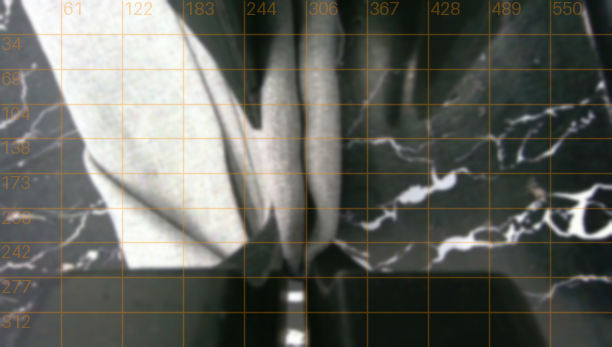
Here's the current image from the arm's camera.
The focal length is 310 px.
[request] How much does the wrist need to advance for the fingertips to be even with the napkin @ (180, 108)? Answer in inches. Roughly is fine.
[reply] About 2 inches
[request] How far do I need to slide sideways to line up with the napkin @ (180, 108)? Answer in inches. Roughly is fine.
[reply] Left by 2 inches
